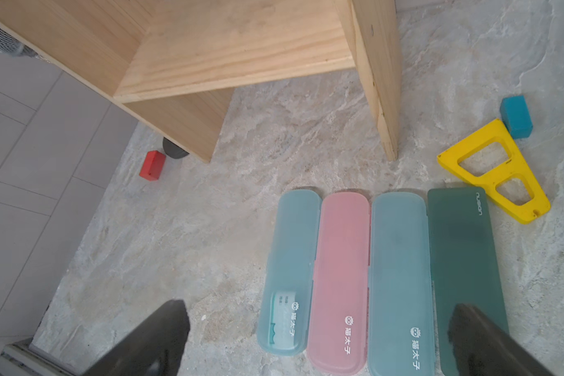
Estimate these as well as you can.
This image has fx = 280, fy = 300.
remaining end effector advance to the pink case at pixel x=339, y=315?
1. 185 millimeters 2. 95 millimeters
1
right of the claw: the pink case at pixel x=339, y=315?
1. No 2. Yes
2
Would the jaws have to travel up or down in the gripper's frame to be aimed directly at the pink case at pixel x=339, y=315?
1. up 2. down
2
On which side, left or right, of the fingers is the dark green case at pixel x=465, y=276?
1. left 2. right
2
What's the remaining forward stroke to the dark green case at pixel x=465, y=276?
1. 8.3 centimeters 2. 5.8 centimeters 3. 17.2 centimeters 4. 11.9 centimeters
3
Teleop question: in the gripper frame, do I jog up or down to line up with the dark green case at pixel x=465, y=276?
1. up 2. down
2
